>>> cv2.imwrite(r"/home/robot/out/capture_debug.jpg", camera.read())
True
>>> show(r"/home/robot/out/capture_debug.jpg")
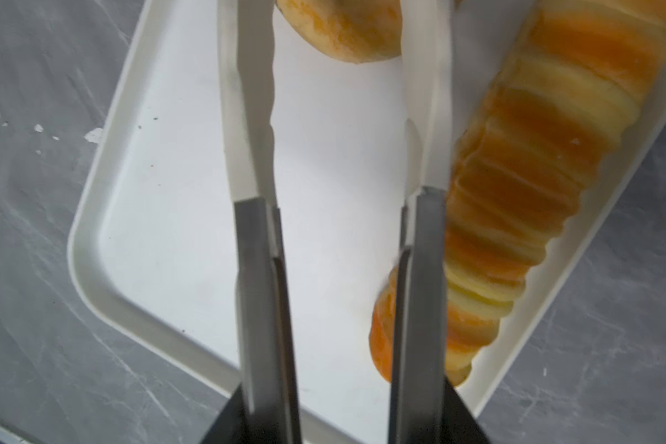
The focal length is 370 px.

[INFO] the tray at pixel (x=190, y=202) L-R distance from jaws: Left 77 millimeters.
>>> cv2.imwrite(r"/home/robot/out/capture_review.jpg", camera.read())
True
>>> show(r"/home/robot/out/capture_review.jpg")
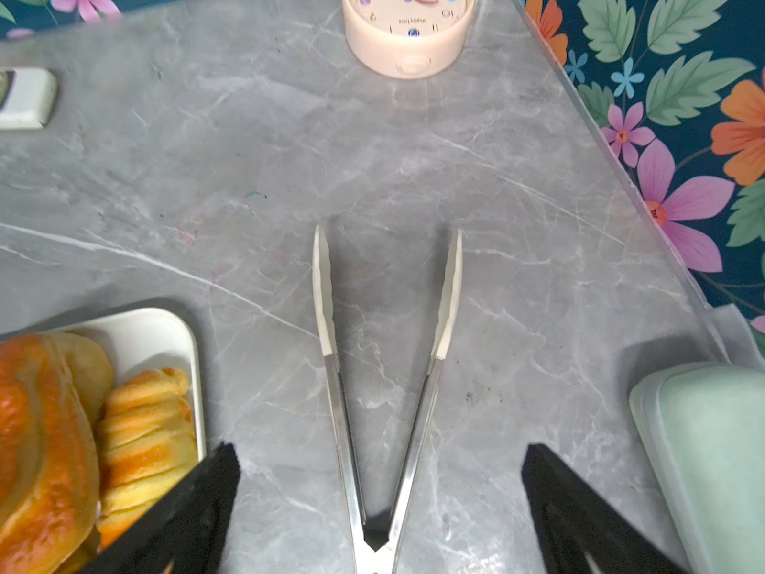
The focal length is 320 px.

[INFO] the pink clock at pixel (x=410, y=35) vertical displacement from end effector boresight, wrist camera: Up 141 millimeters.
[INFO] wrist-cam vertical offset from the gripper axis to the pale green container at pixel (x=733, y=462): Down 84 millimeters.
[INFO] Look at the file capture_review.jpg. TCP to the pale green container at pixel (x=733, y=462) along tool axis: 56 millimeters.
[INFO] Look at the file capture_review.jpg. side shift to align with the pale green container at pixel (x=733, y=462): Right 206 millimeters.
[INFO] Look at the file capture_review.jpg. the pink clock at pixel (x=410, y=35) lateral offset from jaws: Right 33 millimeters.
